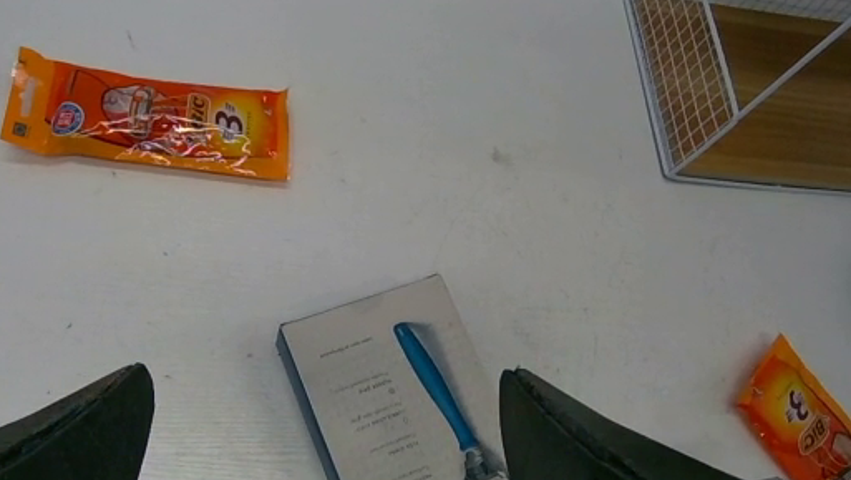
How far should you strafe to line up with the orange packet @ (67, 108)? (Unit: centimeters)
18.5 to the left

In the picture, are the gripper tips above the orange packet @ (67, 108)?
no

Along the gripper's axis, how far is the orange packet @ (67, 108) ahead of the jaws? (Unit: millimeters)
285

